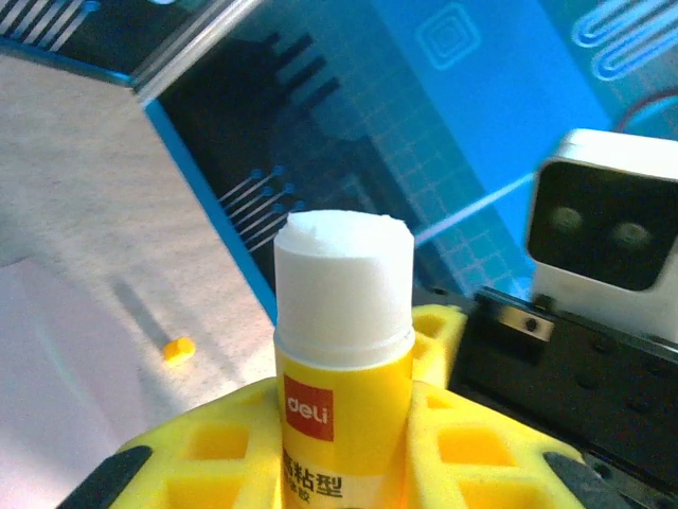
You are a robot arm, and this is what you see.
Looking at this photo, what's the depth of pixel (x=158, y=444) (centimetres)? 6.6cm
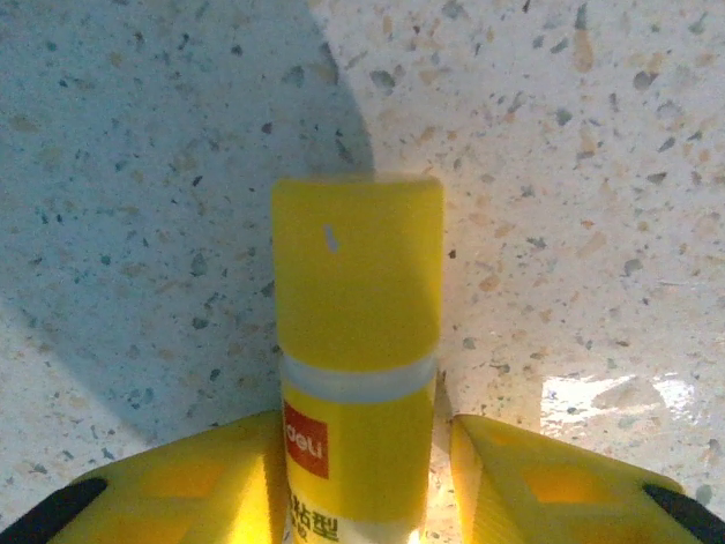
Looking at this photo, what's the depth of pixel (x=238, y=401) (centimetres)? 9.3cm
